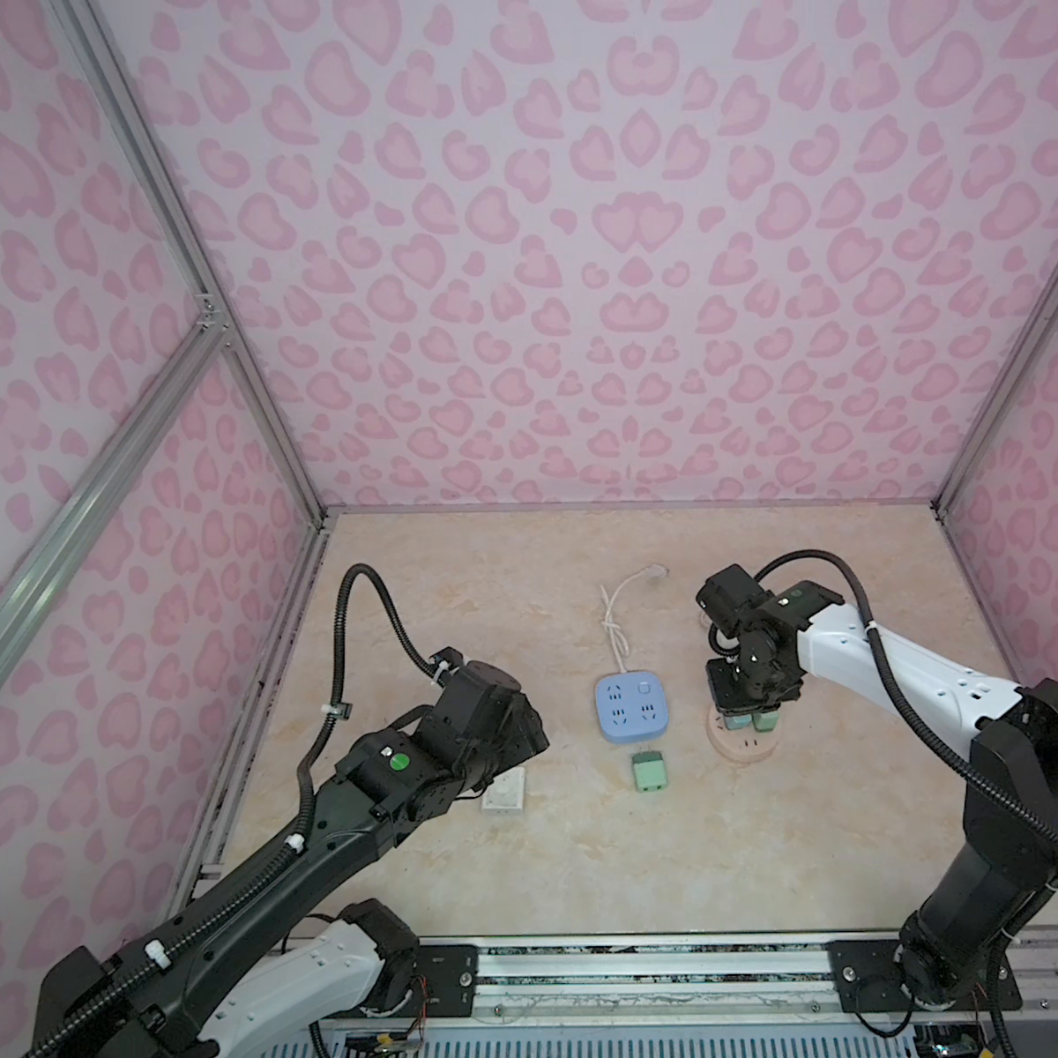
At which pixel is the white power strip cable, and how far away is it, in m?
(658, 571), 1.113 m
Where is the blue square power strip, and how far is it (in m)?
(631, 705), 0.940 m
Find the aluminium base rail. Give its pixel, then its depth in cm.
(780, 979), 76.4 cm
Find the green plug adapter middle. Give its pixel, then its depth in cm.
(650, 775), 88.9 cm
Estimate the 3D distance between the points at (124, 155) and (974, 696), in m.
1.061
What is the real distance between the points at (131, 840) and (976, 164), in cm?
134.0
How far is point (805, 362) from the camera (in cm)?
104.9
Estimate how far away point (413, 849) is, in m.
0.846
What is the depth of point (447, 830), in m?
0.867
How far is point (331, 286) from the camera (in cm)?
94.4
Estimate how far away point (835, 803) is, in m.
0.879
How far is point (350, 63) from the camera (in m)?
0.754
